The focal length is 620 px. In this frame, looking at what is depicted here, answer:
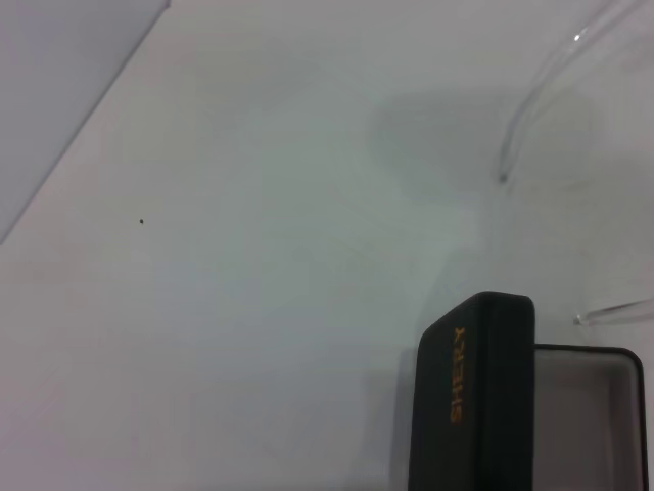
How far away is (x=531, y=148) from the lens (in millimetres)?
292

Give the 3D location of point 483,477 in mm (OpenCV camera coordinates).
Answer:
(44, 62, 169)

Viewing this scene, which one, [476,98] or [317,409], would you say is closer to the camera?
[317,409]

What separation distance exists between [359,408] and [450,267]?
7.4cm

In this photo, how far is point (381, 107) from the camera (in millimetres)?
318

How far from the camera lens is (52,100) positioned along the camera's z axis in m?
0.346

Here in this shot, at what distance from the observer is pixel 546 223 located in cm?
27.7

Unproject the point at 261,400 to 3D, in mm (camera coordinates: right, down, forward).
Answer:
(-26, 67, 273)

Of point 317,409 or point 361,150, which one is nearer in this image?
point 317,409

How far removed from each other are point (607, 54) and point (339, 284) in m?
0.171

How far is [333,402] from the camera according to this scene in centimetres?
26.6

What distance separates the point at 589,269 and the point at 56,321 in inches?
9.81

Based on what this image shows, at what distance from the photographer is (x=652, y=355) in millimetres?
248

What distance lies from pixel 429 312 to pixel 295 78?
0.149m

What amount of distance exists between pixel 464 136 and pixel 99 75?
0.208 metres

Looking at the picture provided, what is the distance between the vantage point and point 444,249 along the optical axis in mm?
282

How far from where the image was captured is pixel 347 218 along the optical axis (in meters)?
0.298

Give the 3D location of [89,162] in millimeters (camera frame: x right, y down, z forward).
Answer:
(-127, -47, 345)

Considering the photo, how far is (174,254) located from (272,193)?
57mm

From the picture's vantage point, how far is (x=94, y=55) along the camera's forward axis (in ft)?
1.161
